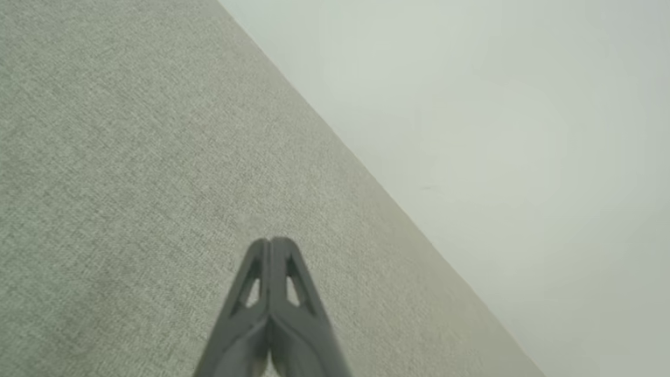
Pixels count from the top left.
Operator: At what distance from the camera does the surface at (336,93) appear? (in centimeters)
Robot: 63.0 centimeters
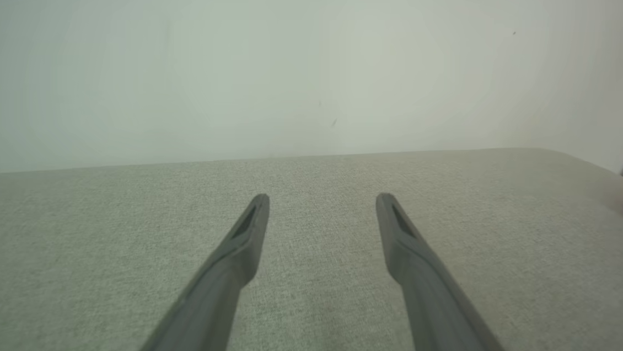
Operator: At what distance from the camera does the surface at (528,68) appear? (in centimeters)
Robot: 60.6 centimeters
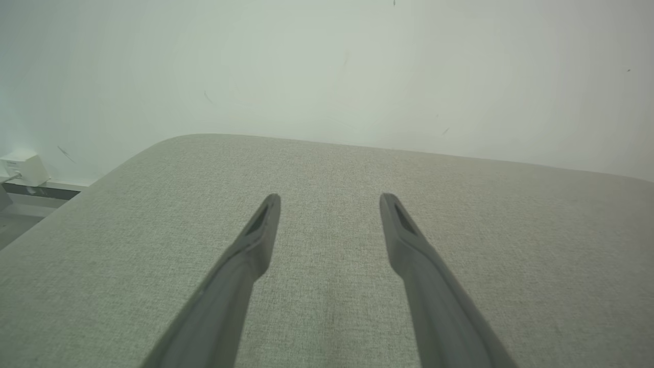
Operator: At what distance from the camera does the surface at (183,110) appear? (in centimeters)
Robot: 62.7 centimeters
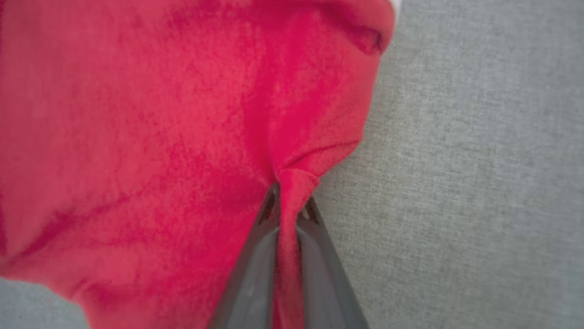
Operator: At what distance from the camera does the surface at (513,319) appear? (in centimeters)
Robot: 8.3 centimeters
